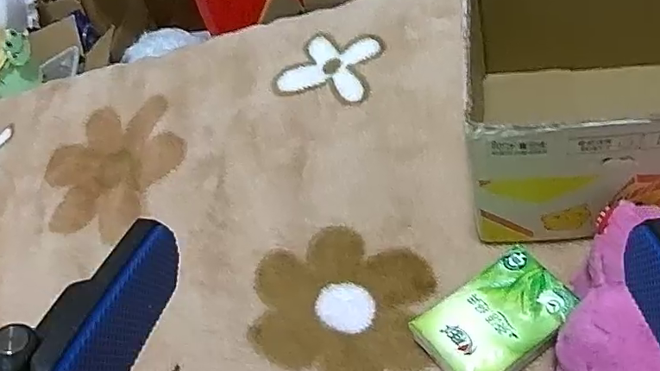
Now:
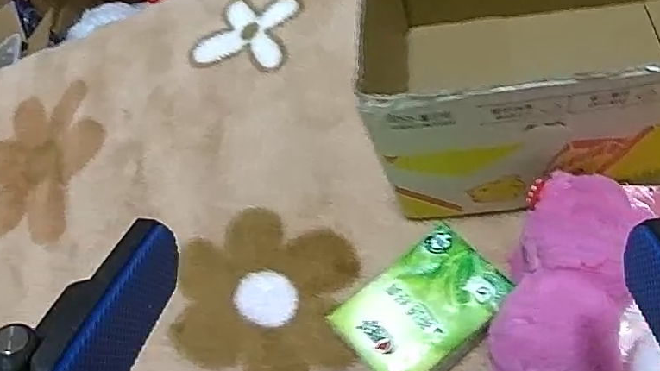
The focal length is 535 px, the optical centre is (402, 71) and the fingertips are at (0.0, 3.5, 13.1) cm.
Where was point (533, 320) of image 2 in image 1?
[598, 327]
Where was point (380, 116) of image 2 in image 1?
[485, 143]
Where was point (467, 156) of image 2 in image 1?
[548, 184]
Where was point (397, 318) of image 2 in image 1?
[477, 324]
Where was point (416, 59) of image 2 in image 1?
[490, 102]
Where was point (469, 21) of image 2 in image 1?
[541, 71]
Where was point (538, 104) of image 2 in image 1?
[617, 139]
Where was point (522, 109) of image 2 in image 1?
[603, 142]
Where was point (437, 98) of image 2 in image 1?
[536, 129]
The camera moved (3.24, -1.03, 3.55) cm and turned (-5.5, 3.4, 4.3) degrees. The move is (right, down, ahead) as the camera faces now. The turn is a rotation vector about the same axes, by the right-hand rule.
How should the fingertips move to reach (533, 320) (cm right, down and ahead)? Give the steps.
In image 1: (598, 327)
Lens distortion: too large to triangulate
Depth by eye ~ 18.9 cm
Right of the camera ~ 5.1 cm
Down from the camera ~ 9.8 cm
Offset = (right, down, depth) - fingertips = (5.1, 9.8, 18.9) - (0.0, 3.5, 13.1) = (5.1, 6.3, 5.8) cm
Between the fingers? no
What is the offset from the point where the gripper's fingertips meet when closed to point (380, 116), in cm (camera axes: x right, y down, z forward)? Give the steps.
In image 1: (485, 143)
Lens distortion: small
Without the rotation = (485, 143) rotated by (5.5, -3.4, -4.3) degrees = (455, 86)
Disparity in x = 455 - 380 = 75 px
Pixels from centre = 455 - 402 = 53 px
Depth = (focal length * move right - pixels from centre * move ahead) / disparity = (535 * 3.24 - 53 * 3.55) / 75 = (1733.4 - 188.15) / 75 = 1545.25 / 75 = 20.6 cm
Right of the camera = (x - centre x) * depth / focal length = (380 - 402) * 20.6 / 535 = -0.8 cm
Down from the camera = (y - centre y) * depth / focal length = (116 - 71) * 20.6 / 535 = 1.7 cm
Offset = (right, down, depth) - fingertips = (-0.8, 1.7, 20.6) - (0.0, 3.5, 13.1) = (-0.8, -1.8, 7.5) cm
Between the fingers? no
